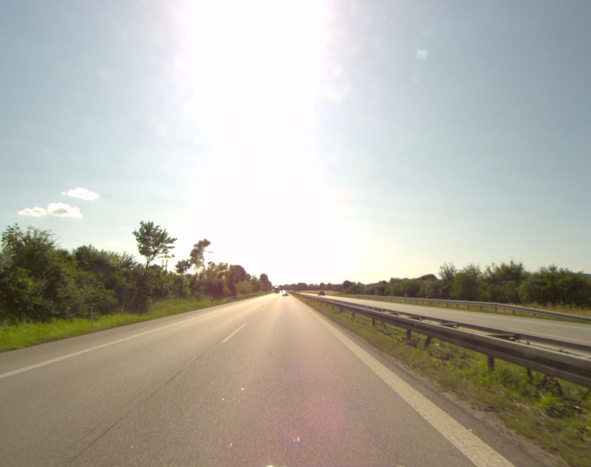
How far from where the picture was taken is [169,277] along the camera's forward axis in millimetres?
39141

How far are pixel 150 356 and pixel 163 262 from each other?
3279cm

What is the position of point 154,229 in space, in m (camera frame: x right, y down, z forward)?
(-14.28, -0.27, 35.14)

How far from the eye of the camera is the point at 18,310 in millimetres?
15373

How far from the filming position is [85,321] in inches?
748

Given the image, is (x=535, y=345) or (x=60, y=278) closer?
(x=535, y=345)

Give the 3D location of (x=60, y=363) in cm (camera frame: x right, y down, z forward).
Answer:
(-588, 321, 802)

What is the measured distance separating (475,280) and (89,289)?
4686 centimetres

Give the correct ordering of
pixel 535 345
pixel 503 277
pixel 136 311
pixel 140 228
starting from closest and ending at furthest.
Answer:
pixel 535 345 → pixel 136 311 → pixel 140 228 → pixel 503 277

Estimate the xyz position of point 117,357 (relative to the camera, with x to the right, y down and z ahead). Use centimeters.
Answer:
(-479, 328, 869)

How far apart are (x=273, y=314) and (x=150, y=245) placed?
18351 mm

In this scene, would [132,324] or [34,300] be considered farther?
[132,324]

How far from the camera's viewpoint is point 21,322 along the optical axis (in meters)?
15.0

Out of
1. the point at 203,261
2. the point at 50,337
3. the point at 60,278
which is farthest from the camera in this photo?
the point at 203,261

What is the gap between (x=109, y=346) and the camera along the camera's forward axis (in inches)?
420

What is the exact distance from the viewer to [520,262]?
4399 centimetres

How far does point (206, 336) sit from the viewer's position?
12.3 m

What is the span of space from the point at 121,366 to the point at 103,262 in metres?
21.1

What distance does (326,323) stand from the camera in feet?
53.6

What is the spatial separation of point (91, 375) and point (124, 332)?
8.50 metres

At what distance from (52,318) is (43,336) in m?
3.59

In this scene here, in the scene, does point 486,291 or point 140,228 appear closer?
point 140,228

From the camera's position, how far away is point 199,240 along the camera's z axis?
2557 inches
